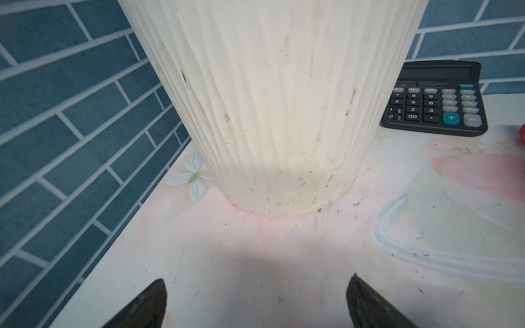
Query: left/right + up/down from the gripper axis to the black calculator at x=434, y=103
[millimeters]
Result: 281 mm to the right, then 59 mm up
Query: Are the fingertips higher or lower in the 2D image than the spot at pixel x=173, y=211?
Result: lower
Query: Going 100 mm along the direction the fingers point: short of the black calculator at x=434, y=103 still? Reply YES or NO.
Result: YES
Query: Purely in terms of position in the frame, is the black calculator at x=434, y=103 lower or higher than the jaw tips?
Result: higher
